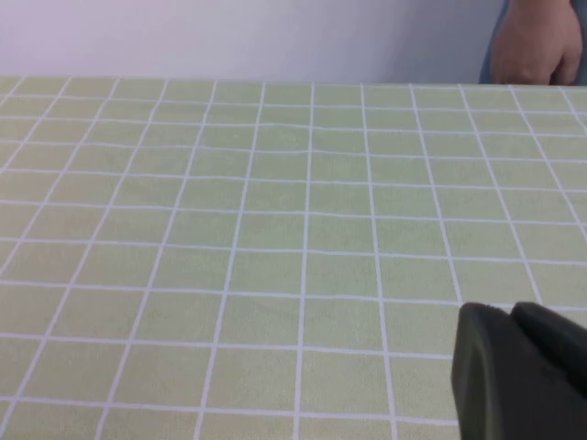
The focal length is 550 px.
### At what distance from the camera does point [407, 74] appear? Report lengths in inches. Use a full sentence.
Point [407, 74] has a depth from the camera of 30.0 inches.

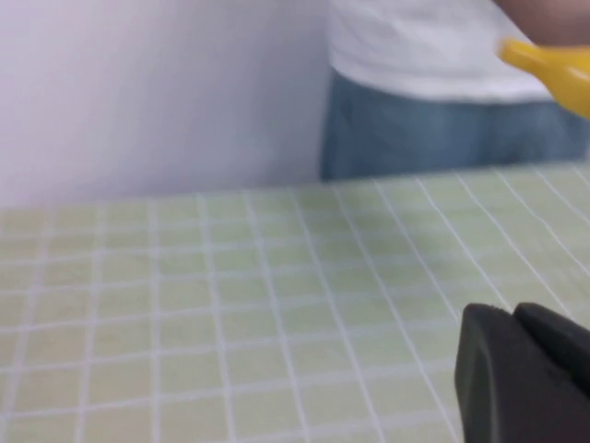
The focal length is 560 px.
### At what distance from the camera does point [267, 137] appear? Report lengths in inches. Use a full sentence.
Point [267, 137] has a depth from the camera of 29.4 inches.

